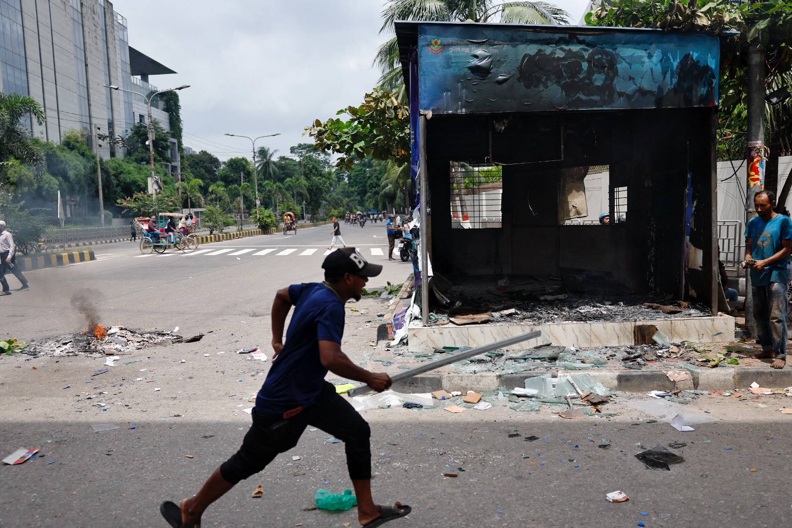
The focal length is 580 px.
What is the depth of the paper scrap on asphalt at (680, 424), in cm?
426.6
